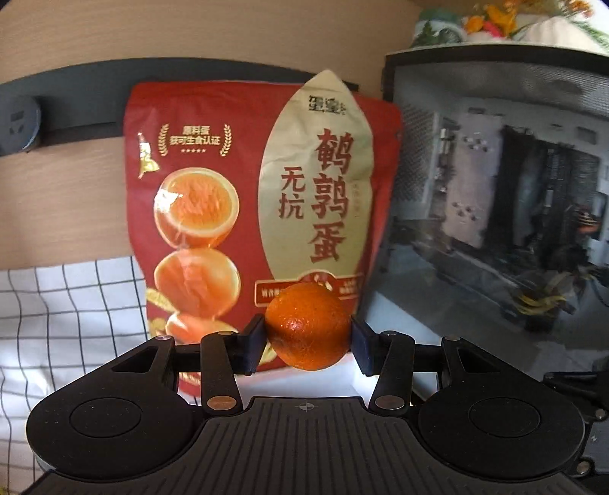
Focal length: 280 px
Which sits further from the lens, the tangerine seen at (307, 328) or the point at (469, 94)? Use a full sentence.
Of the two, the point at (469, 94) and the tangerine seen at (307, 328), the farther is the point at (469, 94).
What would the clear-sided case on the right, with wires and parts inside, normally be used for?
Housing computer components
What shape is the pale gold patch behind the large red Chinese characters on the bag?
A pointed oval, like a leaf
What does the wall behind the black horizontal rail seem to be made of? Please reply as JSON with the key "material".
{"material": "wood or wood-effect board"}
